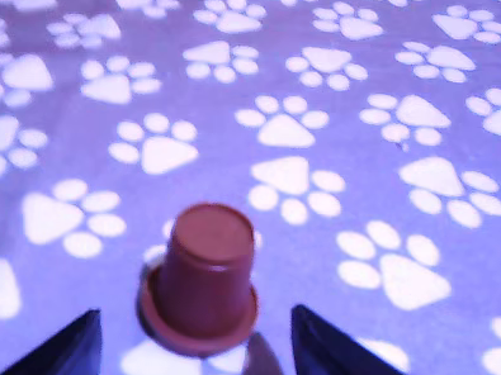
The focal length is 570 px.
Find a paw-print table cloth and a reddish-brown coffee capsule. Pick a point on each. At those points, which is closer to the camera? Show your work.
Paw-print table cloth: at (13, 76), depth ≈ 22.9 cm
Reddish-brown coffee capsule: at (197, 298), depth ≈ 13.4 cm
Depths: 13.4 < 22.9
Closer to the camera: reddish-brown coffee capsule
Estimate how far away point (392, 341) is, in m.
0.150
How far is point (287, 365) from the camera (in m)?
0.144
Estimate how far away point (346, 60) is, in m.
0.247
